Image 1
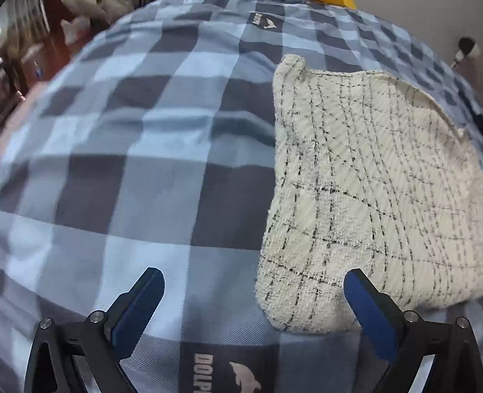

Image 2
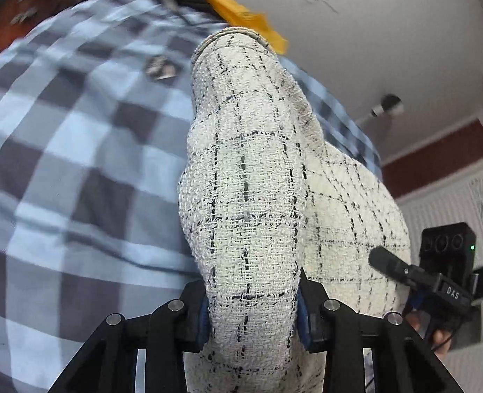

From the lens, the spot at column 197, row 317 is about 7cm away.
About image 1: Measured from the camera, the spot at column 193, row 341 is 12cm away.
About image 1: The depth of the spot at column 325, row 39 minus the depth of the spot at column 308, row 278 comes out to 19cm.
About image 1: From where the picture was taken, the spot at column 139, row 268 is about 14cm away.
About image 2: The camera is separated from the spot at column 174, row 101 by 33cm.
